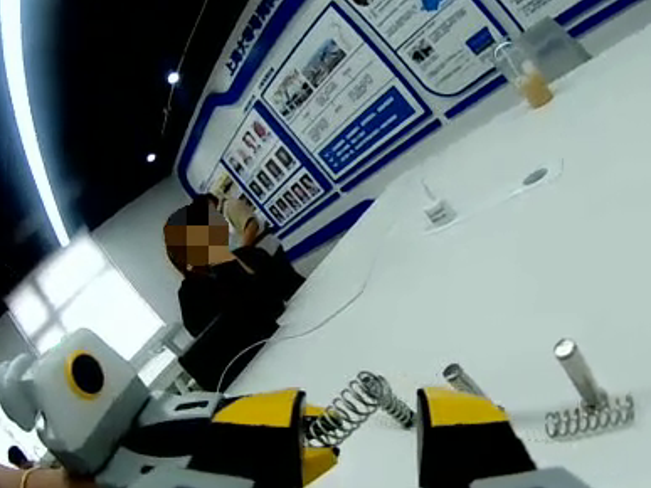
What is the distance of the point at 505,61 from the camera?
66.5 centimetres

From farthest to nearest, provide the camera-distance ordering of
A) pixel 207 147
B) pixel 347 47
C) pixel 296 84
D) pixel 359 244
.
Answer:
pixel 207 147 > pixel 296 84 > pixel 347 47 > pixel 359 244

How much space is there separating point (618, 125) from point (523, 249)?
248 millimetres

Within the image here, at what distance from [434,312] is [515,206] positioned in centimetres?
18.6

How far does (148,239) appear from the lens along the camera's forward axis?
4.485m

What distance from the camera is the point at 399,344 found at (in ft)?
1.221

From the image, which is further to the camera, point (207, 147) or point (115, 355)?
point (207, 147)

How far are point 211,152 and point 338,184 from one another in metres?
1.771

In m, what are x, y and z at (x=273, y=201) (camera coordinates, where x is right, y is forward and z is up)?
(-0.578, 3.852, 0.467)

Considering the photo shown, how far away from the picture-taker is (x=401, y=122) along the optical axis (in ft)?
7.876

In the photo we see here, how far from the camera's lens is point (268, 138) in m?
3.268

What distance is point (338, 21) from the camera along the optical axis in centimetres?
211.5

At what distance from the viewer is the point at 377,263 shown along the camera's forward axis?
661 millimetres

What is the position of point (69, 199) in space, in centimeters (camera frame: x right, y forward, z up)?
(-330.7, 364.9, 50.5)

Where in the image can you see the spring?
(362,403)

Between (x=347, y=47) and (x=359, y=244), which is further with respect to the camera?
(x=347, y=47)

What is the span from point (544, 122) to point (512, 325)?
21.00 inches

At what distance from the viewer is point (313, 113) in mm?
2782
